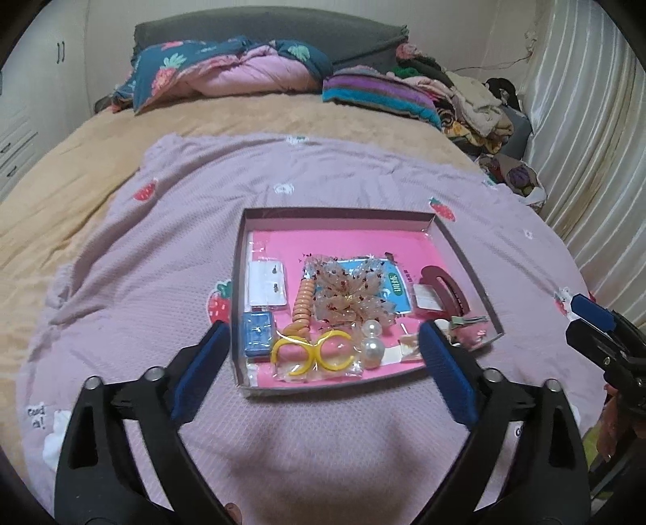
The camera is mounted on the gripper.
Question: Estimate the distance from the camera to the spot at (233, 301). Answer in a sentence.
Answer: The distance from the camera to the spot at (233, 301) comes out to 22.7 centimeters.

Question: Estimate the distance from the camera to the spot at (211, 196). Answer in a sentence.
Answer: The distance from the camera to the spot at (211, 196) comes out to 36.5 centimeters.

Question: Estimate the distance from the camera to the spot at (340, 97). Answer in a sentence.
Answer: The distance from the camera to the spot at (340, 97) comes out to 94.3 centimeters.

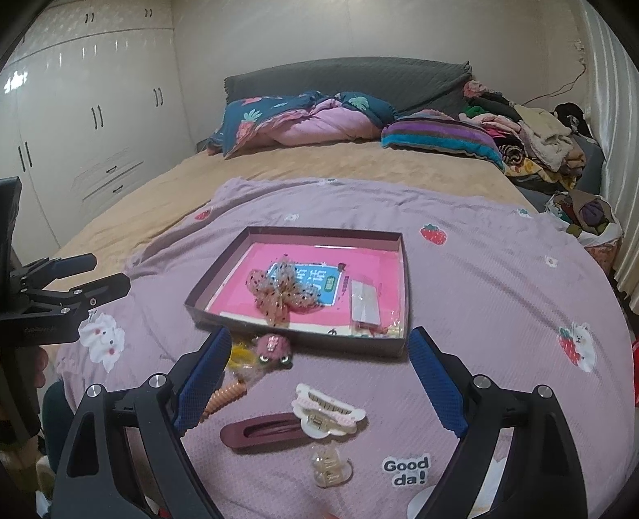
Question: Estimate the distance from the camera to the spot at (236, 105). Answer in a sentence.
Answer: The distance from the camera to the spot at (236, 105) comes out to 125.5 centimeters.

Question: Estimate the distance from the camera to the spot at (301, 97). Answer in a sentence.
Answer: The distance from the camera to the spot at (301, 97) comes out to 123.8 centimeters.

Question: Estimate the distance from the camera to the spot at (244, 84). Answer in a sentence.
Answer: The distance from the camera to the spot at (244, 84) comes out to 183.3 centimeters.

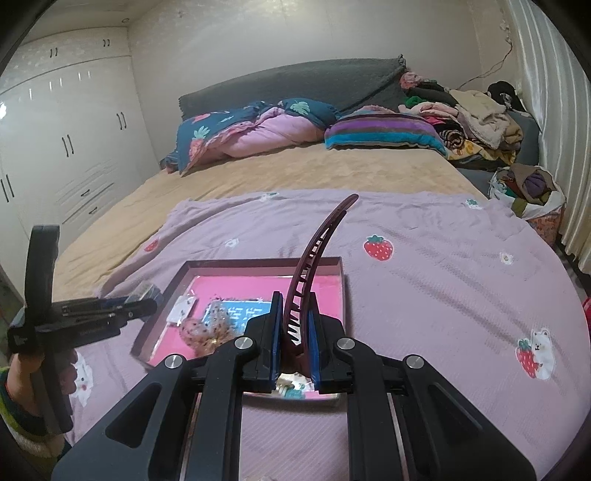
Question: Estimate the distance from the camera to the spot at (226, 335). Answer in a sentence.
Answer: The distance from the camera to the spot at (226, 335) comes out to 28.9 centimeters.

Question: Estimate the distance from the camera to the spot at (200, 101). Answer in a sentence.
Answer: The distance from the camera to the spot at (200, 101) comes out to 178.8 centimeters.

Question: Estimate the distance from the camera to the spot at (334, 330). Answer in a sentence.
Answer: The distance from the camera to the spot at (334, 330) comes out to 8.8 centimeters.

